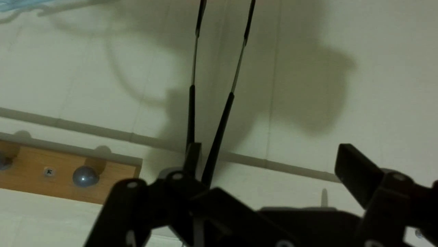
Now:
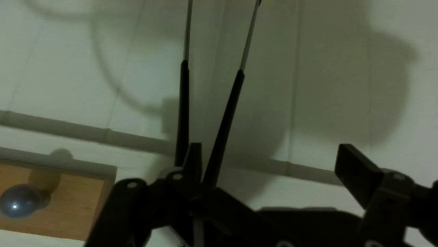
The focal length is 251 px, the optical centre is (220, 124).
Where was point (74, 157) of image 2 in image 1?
[112, 152]
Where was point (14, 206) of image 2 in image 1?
[83, 179]
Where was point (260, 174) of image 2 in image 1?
[245, 166]
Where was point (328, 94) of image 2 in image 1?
[297, 108]
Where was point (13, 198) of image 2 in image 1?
[82, 173]
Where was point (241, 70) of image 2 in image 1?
[231, 93]
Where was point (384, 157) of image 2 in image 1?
hidden
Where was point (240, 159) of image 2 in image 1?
[231, 156]
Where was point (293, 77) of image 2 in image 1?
[270, 96]
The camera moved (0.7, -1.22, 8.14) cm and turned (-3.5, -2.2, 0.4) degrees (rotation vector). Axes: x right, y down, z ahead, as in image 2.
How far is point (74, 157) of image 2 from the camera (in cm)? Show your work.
Match in image 1: (112, 152)
Lens distortion: small
With the camera's turn undone = (112, 152) rotated by (3.5, 2.2, -0.4) degrees = (124, 137)
Parallax in x = 124 − 74 = 50 px
Pixels from centre = 124 − 220 = -96 px
Depth = (focal length × move right − pixels from centre × move ahead) ÷ parallax = (251 × 0.7 − (-96) × 8.14) ÷ 50 = (175.7 − (-781.44)) ÷ 50 = 957.14 ÷ 50 = 19.1 cm
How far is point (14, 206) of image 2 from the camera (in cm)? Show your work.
Match in image 1: (83, 179)
Lens distortion: small
With the camera's turn undone = (83, 179) rotated by (3.5, 2.2, -0.4) degrees = (97, 163)
Parallax in x = 97 − 14 = 83 px
Pixels from centre = 97 − 220 = -123 px
Depth = (focal length × move right − pixels from centre × move ahead) ÷ parallax = (251 × 0.7 − (-123) × 8.14) ÷ 83 = (175.7 − (-1001.22)) ÷ 83 = 1176.92 ÷ 83 = 14.2 cm
